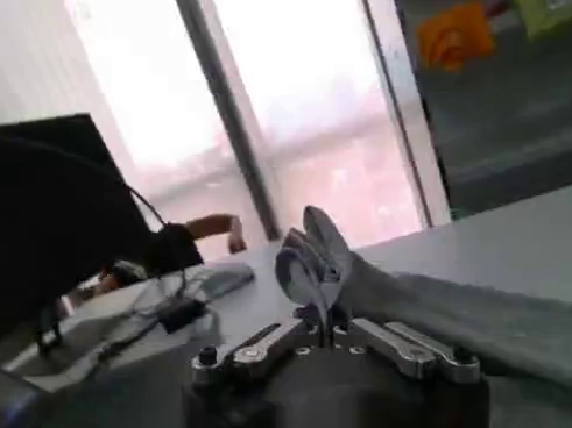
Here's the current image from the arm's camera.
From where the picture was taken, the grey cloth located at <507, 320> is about 322 millimeters away.
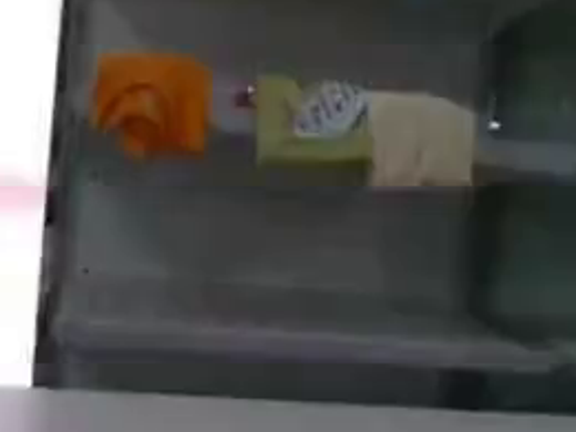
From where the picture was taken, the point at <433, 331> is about 1418 millimeters away.
